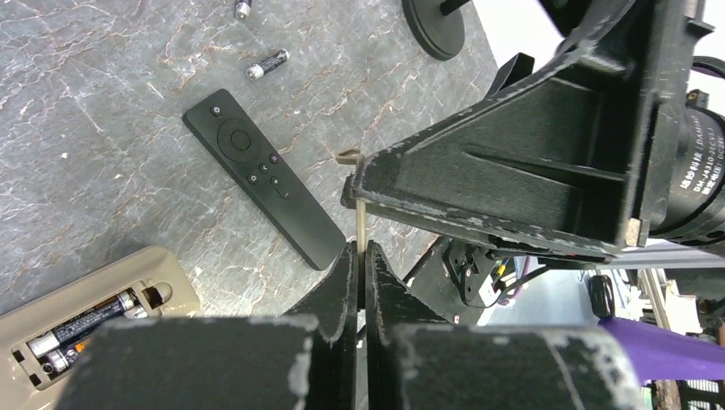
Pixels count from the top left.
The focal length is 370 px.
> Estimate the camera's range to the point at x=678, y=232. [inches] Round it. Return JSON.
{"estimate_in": 6}
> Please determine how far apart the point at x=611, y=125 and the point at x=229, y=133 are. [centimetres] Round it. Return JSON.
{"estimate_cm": 22}
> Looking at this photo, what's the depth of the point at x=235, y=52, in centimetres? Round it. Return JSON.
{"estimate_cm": 28}
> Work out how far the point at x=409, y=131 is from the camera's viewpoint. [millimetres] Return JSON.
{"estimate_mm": 414}
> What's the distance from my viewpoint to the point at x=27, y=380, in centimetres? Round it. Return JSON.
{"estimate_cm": 16}
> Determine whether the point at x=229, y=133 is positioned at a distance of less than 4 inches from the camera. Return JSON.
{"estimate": false}
